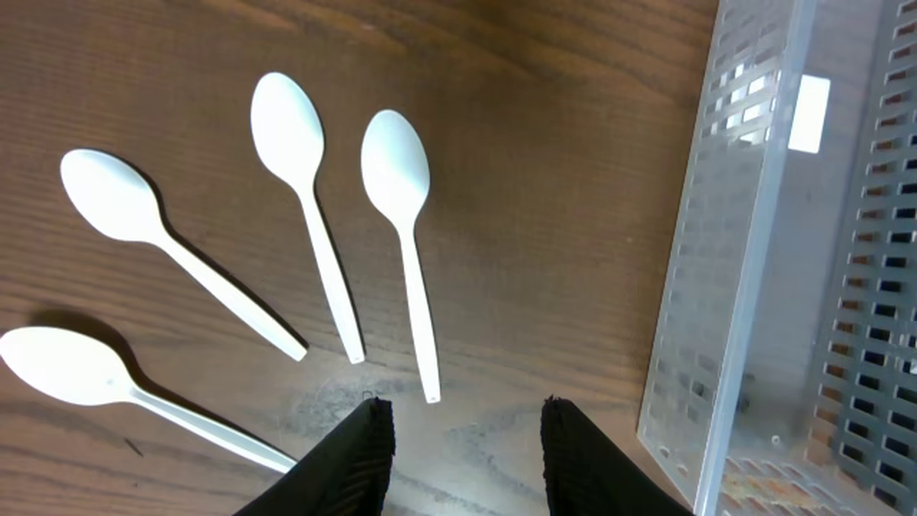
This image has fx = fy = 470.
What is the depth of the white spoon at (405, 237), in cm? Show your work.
Real size ≈ 17.1 cm
Edges: (385, 110), (433, 401)
Apparent size = √((433 - 385)² + (401 - 110)²) = 295 px
Depth = focal length · real size / apparent size = 470 · 17.1 / 295 = 27.2 cm
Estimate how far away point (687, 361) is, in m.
0.238
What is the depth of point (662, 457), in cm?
24.8
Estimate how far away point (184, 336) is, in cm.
26.3
